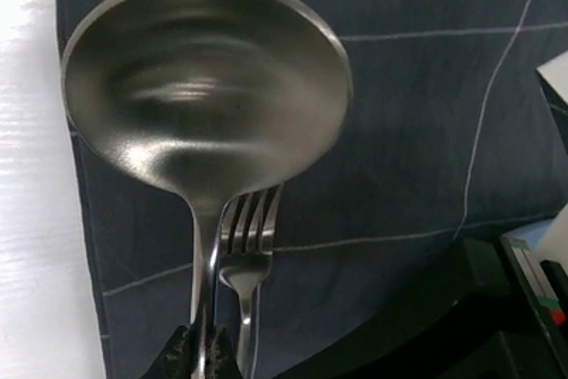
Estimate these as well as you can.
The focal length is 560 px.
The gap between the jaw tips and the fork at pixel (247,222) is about 9.4cm.
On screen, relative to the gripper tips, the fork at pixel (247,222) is higher.
